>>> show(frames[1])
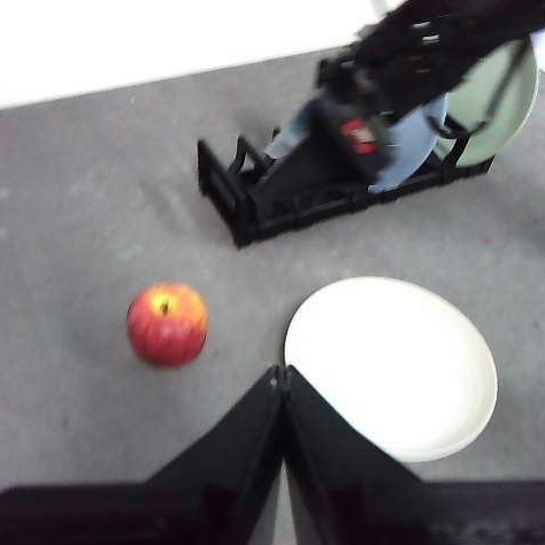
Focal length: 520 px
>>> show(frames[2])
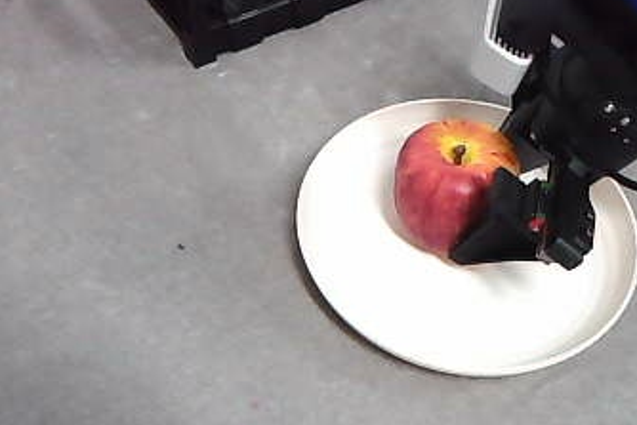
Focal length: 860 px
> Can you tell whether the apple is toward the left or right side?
Right
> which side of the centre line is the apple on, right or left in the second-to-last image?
Left
